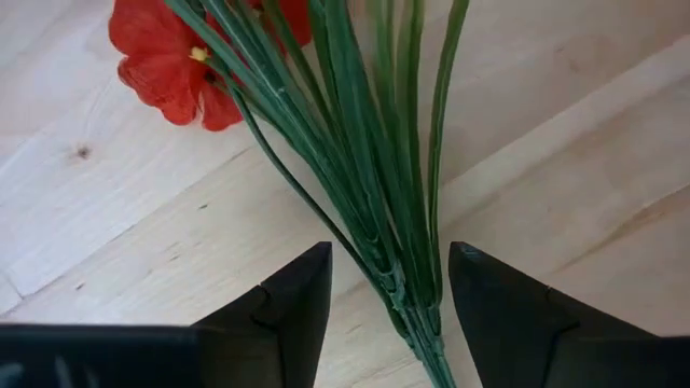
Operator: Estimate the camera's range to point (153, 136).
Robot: 12.5 cm
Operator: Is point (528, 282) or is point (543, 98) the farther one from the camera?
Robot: point (543, 98)
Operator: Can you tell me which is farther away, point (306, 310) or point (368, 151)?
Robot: point (368, 151)
